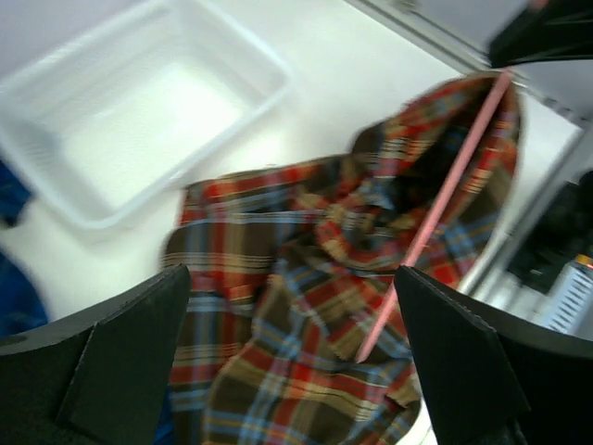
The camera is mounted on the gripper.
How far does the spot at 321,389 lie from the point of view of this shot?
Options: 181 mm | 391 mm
391 mm
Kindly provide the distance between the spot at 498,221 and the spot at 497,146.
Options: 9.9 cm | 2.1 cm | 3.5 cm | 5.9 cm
9.9 cm
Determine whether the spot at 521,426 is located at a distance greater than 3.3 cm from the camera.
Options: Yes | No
Yes
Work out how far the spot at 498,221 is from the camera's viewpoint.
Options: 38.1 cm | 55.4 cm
38.1 cm
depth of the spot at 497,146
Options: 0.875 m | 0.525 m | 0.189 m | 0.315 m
0.315 m
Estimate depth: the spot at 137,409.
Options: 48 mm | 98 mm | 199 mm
98 mm
